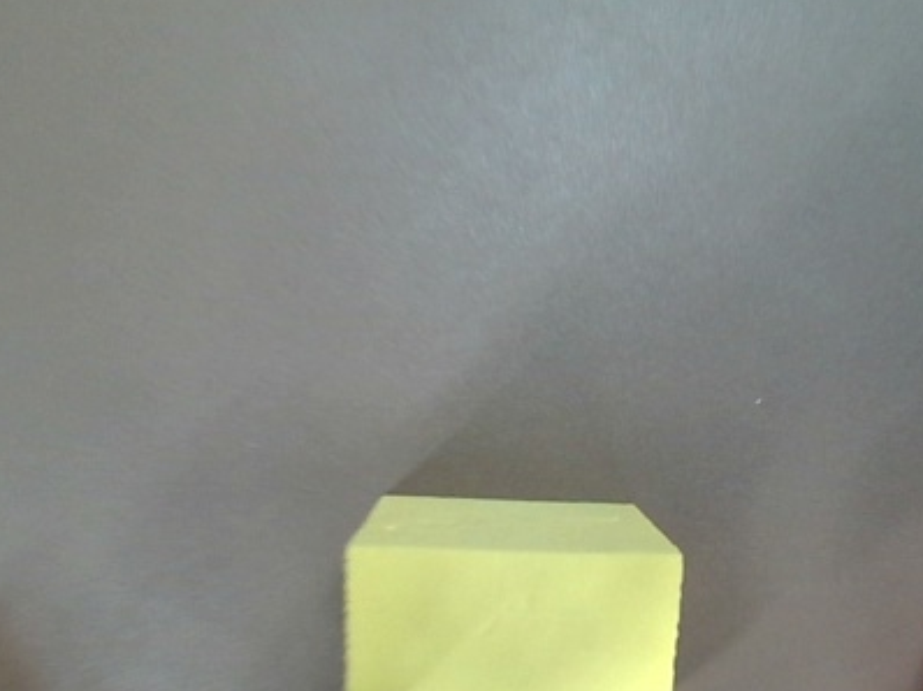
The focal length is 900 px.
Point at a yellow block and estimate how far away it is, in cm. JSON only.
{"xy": [511, 622], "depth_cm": 16.5}
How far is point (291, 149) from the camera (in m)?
0.21
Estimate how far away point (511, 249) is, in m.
0.21
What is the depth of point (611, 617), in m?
0.17
